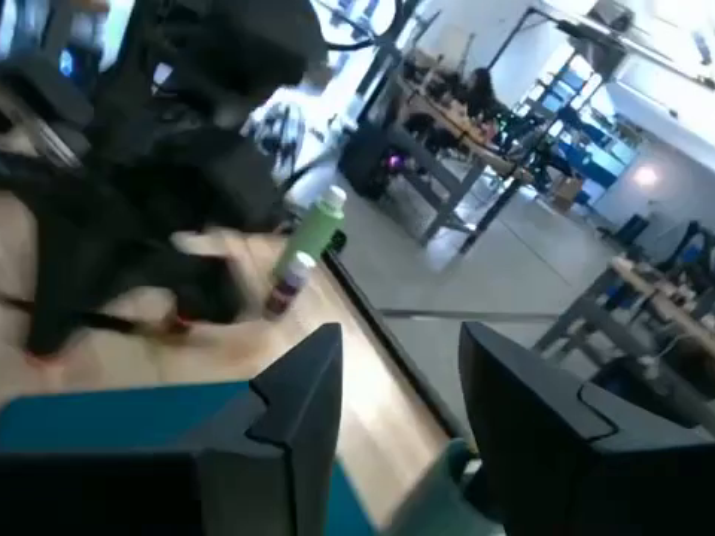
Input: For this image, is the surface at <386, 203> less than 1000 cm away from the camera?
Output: yes
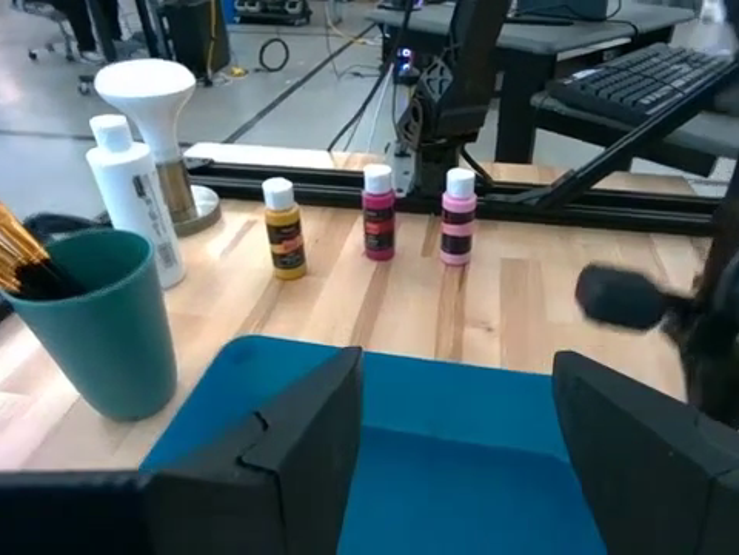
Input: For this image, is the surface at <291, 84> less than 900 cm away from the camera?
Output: yes
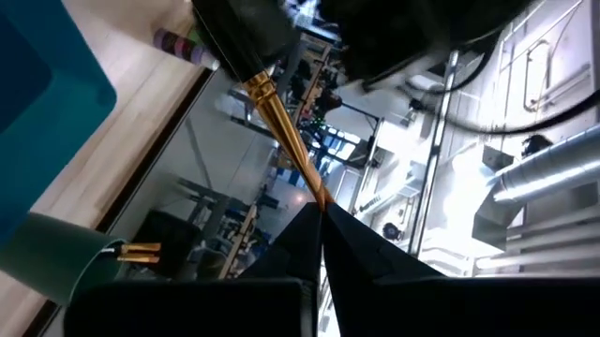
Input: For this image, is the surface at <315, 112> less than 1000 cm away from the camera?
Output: yes
